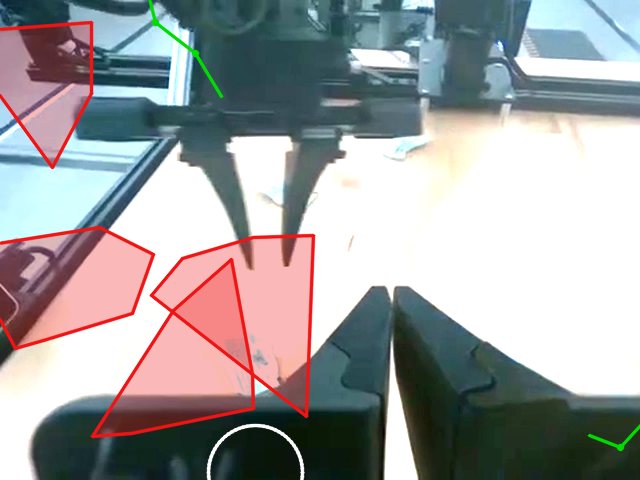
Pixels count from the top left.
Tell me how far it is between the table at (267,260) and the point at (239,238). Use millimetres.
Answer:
123
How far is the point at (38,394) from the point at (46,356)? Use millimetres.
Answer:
31
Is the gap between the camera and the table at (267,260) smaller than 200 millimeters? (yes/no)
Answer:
no
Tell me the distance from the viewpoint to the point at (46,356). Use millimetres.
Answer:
319
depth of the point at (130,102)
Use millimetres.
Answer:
221
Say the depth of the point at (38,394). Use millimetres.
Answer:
295
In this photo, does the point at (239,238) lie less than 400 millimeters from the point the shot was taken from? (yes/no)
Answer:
yes
